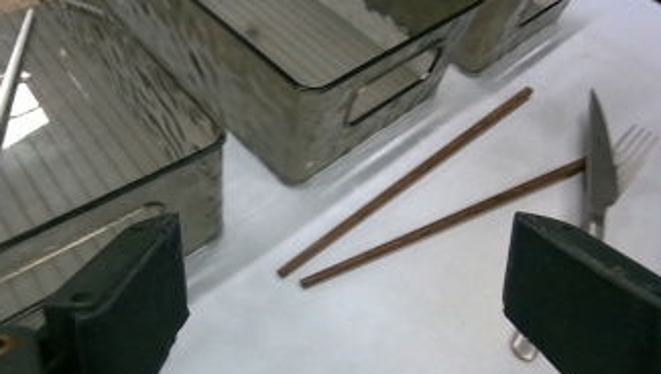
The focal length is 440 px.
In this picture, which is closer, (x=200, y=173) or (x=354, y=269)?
(x=200, y=173)

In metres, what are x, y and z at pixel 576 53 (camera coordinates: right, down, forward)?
(0.217, -0.117, 0.403)

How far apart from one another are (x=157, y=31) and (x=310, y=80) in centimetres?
10.5

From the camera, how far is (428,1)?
0.302 meters

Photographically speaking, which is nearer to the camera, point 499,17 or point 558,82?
point 499,17

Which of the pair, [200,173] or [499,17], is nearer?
[200,173]

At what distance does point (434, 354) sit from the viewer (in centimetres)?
21.8

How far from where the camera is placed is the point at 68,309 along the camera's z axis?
60 mm

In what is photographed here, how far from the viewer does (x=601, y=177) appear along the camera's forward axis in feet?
0.960

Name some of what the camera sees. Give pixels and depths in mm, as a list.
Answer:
- brown chopsticks [407,181]: 277 mm

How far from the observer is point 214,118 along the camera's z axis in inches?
7.14

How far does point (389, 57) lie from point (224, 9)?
0.592 feet

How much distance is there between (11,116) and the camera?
253mm

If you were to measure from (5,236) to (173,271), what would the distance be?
0.179m

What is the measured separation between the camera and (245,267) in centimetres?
22.6

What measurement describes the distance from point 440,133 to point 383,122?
0.048 m

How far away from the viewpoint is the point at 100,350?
61 millimetres

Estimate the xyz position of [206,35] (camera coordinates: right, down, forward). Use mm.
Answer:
(-67, -82, 238)
